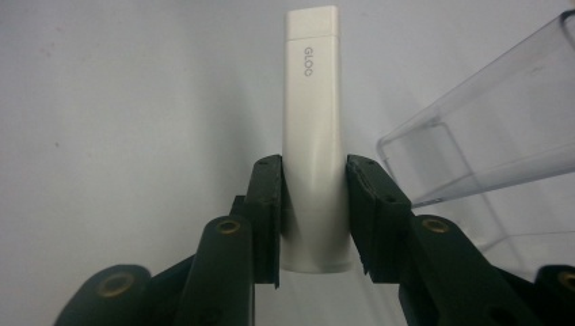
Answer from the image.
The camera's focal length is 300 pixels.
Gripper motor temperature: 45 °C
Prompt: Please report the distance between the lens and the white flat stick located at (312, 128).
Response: 9.1 centimetres

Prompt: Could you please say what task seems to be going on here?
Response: The gripper seems to be picking up or moving a slim, pale item, perhaps to place it in the clear container nearby.

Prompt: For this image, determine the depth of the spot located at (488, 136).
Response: 10.9 centimetres

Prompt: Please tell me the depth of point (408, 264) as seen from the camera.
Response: 6.9 centimetres

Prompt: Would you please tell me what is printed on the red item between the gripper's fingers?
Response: The item between the fingers is actually white or cream rather than red, and the lettering on it appears to read "GLOO".

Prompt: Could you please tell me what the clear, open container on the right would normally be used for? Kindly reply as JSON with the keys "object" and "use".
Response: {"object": "clear open container", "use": "holding or storing items"}

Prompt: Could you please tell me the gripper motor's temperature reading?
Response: It is 45 °C.

